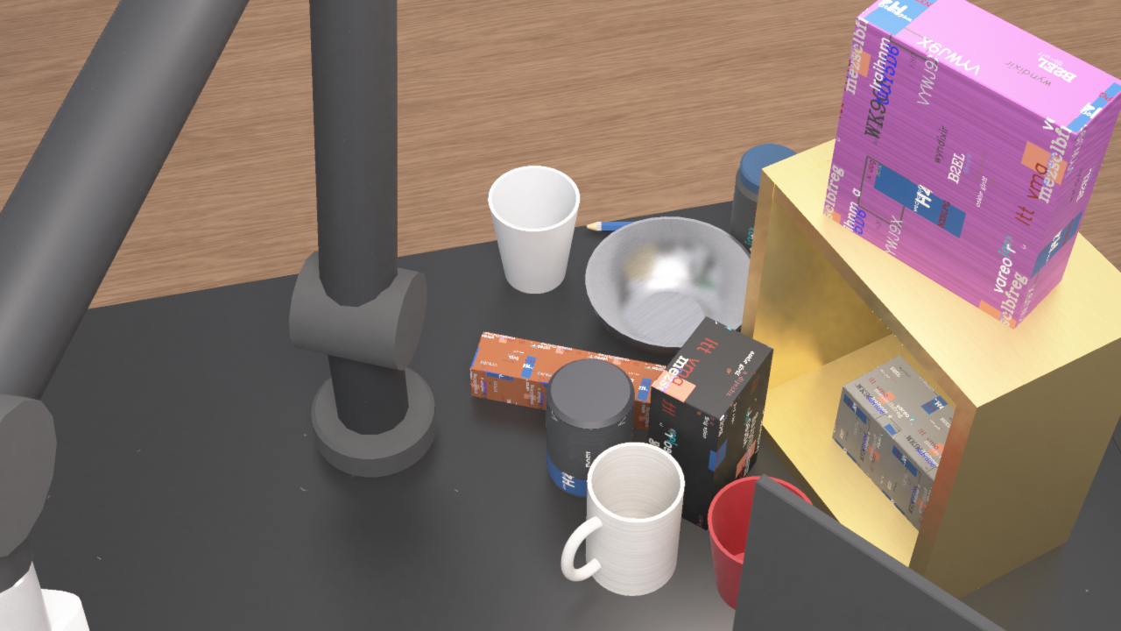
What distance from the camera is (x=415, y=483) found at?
4.798 ft

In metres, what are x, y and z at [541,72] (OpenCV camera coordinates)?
(-0.036, -0.465, 3.198)

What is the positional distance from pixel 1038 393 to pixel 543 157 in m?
1.93

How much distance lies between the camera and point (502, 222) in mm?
1528

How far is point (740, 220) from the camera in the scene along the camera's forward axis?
1.56m

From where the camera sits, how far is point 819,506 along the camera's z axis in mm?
1440

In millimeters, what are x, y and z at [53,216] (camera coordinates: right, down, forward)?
(-268, -52, 883)

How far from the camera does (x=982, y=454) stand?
1.21 m

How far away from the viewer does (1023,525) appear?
134.6cm

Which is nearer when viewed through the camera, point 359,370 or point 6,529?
point 6,529

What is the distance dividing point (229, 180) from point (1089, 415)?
2036 mm

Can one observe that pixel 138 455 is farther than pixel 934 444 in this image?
Yes

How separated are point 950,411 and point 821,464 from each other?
0.12 meters

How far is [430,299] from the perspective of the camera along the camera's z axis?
1.60 m

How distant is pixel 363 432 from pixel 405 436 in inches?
1.44

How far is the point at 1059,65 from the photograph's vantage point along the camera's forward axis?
109.0 cm

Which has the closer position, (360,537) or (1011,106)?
(1011,106)

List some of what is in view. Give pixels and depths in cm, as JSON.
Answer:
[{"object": "can", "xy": [585, 419], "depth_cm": 137.1}]
